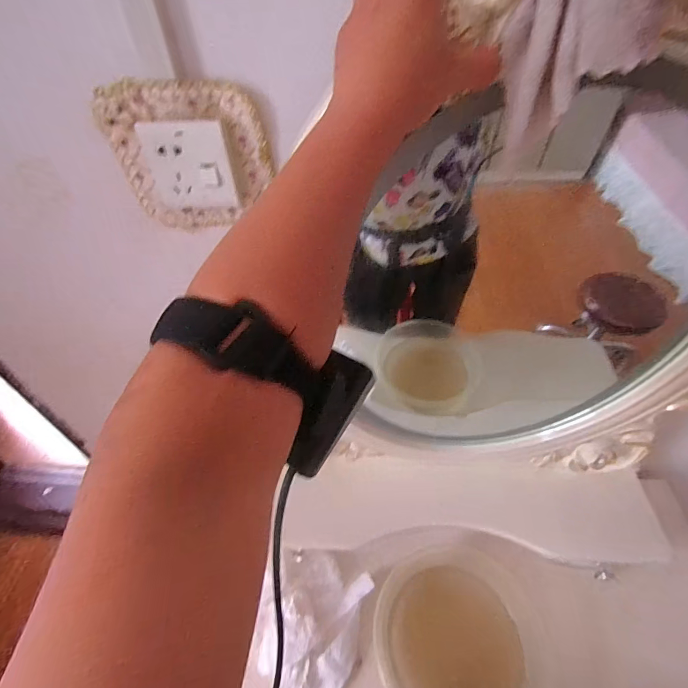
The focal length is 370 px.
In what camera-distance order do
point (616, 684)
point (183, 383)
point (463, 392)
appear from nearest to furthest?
point (183, 383)
point (616, 684)
point (463, 392)

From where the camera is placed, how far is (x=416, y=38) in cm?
19.9

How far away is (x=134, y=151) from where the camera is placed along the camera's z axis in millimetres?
395

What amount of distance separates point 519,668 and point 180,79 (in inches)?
35.40

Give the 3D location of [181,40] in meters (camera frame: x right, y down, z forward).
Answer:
(-0.142, -0.266, 0.327)

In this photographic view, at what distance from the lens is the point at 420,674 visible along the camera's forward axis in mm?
592

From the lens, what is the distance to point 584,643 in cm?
58.0

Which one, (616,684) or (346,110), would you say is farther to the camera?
(616,684)

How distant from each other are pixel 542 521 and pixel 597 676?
9.12 inches

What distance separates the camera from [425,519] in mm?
781

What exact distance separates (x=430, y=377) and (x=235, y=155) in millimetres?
670

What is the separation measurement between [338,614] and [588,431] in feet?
1.671

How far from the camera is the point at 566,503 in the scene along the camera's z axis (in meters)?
0.729

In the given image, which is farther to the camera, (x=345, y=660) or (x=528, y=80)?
(x=345, y=660)

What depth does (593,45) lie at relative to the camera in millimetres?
197

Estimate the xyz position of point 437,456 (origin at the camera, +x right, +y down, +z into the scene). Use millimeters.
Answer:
(200, 238, 793)

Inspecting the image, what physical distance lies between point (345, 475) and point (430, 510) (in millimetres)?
193

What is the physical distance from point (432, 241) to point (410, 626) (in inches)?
29.33

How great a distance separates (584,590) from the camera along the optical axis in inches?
23.75

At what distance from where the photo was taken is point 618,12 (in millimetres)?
183

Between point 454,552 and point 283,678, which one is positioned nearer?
point 283,678

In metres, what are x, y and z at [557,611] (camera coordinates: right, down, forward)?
(0.347, 0.436, 0.607)

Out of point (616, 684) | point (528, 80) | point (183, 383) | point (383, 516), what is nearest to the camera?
point (183, 383)
